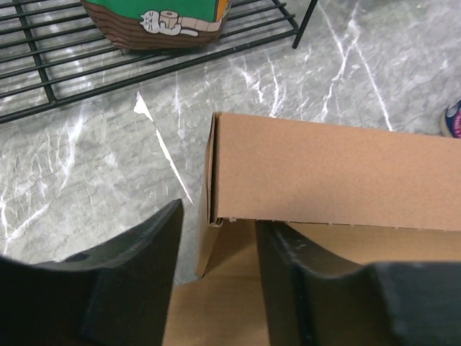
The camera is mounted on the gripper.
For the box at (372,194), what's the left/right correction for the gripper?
6.1 cm right.
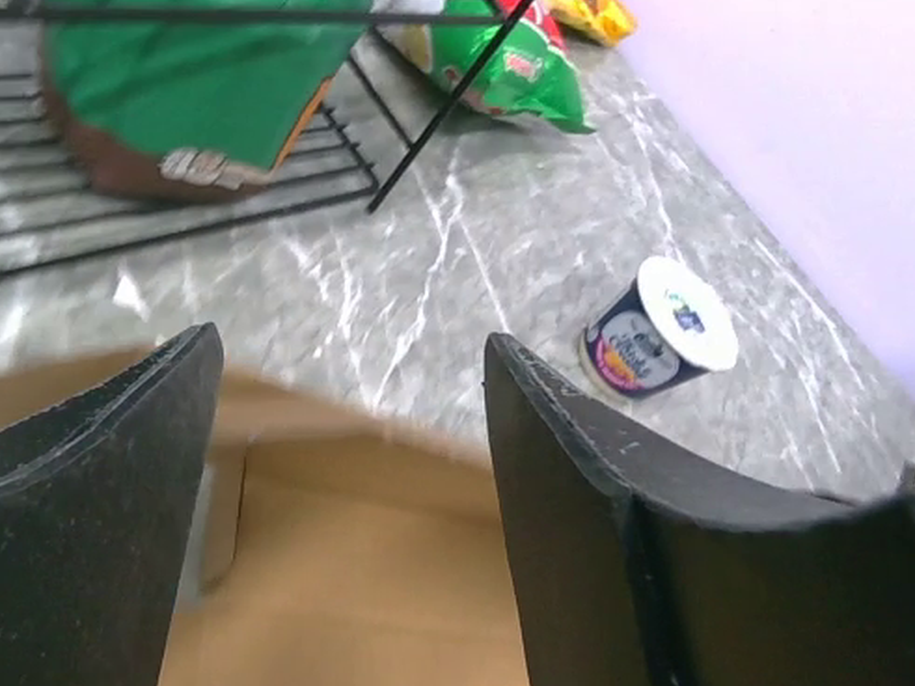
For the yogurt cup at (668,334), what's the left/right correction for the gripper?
15.7 cm right.
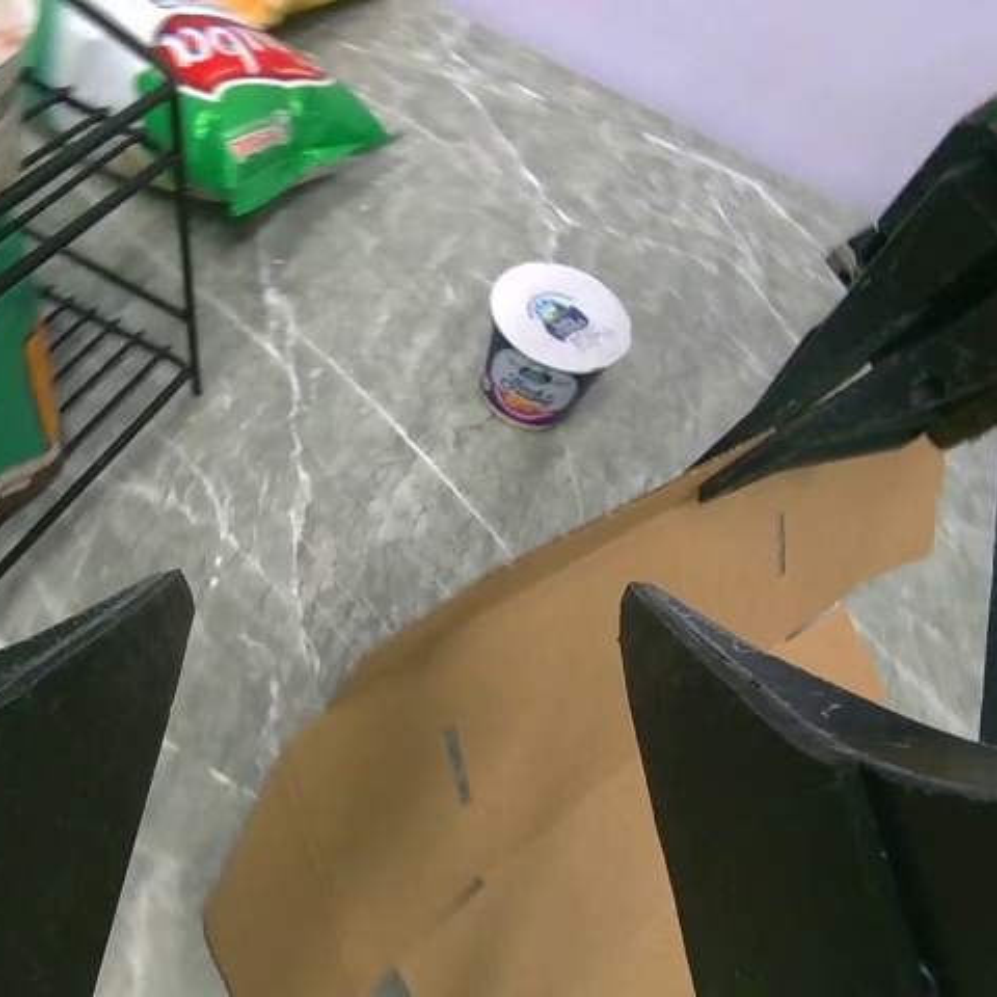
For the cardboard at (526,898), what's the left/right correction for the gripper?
3.9 cm right.
